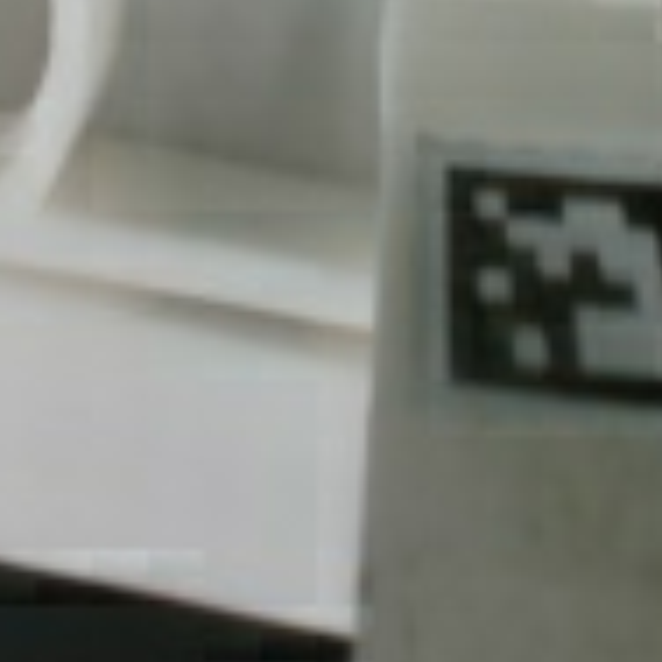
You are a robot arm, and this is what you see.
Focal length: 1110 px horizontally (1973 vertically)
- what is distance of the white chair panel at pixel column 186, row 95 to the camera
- 0.161 metres
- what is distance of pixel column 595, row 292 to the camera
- 0.086 metres
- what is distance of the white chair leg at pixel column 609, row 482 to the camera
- 0.074 metres
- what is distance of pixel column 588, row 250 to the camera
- 0.090 metres
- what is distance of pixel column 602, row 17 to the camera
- 0.114 metres
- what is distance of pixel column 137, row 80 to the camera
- 0.161 metres
